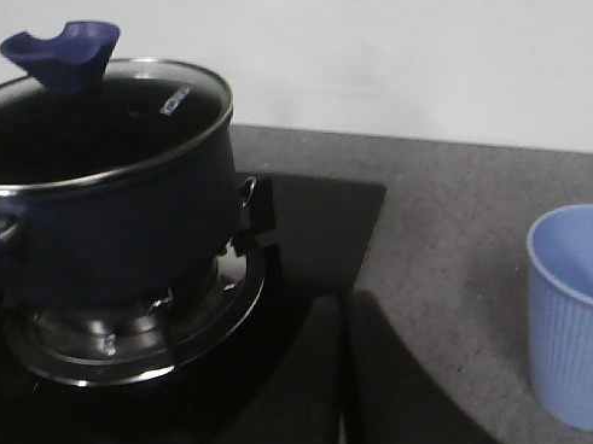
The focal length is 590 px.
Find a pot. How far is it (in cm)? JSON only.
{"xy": [98, 193], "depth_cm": 29.2}
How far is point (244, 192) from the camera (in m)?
0.425
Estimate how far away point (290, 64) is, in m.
0.596
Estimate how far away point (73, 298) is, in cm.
31.9
